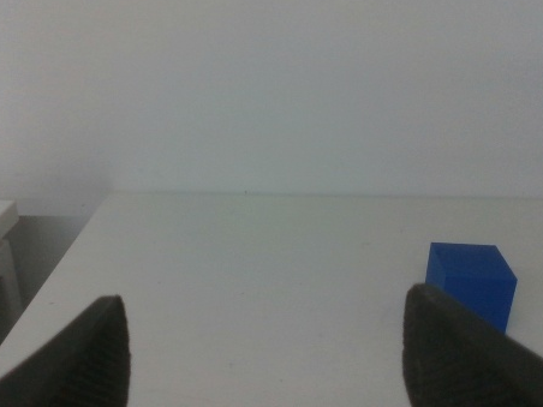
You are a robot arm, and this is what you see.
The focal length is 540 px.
- Which way, and how far, should the hand shift sideways to be centered on the blue cube? Answer in millimetres. Roughly is fine. Answer in JSON. Count left as positive.
- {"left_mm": -152}
- how far ahead of the gripper tips is the blue cube along its axis
Answer in millimetres. Roughly is fine. Answer in JSON.
- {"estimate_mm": 246}
